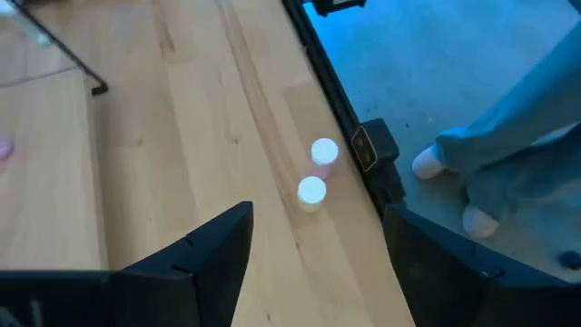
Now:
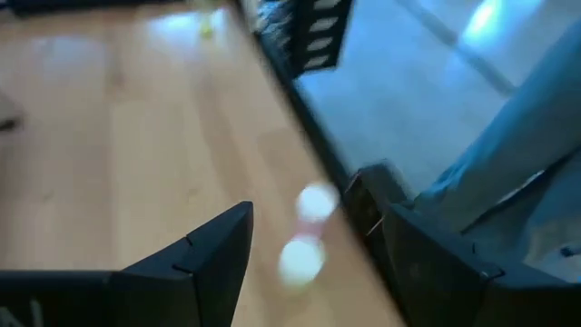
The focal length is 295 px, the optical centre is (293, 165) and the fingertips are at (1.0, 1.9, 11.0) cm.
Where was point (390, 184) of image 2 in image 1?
[386, 138]
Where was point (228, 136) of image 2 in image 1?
[260, 91]
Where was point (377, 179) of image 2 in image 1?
[373, 132]
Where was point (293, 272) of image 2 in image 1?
[307, 200]
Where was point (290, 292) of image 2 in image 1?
[307, 210]
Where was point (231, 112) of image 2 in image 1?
[262, 67]
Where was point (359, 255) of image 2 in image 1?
[360, 184]
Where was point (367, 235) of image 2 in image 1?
[365, 171]
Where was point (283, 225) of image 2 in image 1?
[302, 163]
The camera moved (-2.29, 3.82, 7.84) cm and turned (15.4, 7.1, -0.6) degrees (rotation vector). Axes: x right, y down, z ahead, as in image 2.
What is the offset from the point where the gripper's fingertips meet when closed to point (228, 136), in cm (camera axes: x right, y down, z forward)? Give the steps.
In image 1: (260, 91)
Lens distortion: small
Corrected for the turn = (260, 91) rotated by (-15.4, -7.1, 0.6) degrees = (224, 171)
Shift in y = 171 - 136 = 35 px
Pixels from centre = 171 - 165 = 6 px
Depth = (focal length * move down - pixels from centre * move ahead) / shift = (295 * 3.82 - 6 * 7.84) / 35 = (1126.9 - 47.04) / 35 = 1079.86 / 35 = 30.9 cm
Right of the camera = (x - centre x) * depth / focal length = (228 - 293) * 30.9 / 295 = -6.8 cm
Down from the camera = (y - centre y) * depth / focal length = (136 - 165) * 30.9 / 295 = -3.0 cm
Offset = (right, down, depth) - fingertips = (-6.8, -3.0, 30.9) - (1.0, 1.9, 11.0) = (-7.8, -4.9, 19.9) cm
Between the fingers? no
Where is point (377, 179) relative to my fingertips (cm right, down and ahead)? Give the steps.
In image 1: (373, 132)
Lens distortion: small
Corrected for the turn = (373, 132) rotated by (-15.4, -7.1, 0.6) degrees = (335, 212)
Shift in x = 335 - 377 = -42 px
Pixels from centre = 335 - 293 = 42 px
Depth = (focal length * move right - pixels from centre * move ahead) / shift = (295 * (-2.29) - 42 * 7.84) / (-42) = (-675.55 - 329.28) / (-42) = -1004.83 / (-42) = 23.9 cm
Right of the camera = (x - centre x) * depth / focal length = (377 - 293) * 23.9 / 295 = 6.8 cm
Down from the camera = (y - centre y) * depth / focal length = (179 - 165) * 23.9 / 295 = 1.1 cm
Offset = (right, down, depth) - fingertips = (6.8, 1.1, 23.9) - (1.0, 1.9, 11.0) = (5.8, -0.8, 12.9) cm
Between the fingers? no
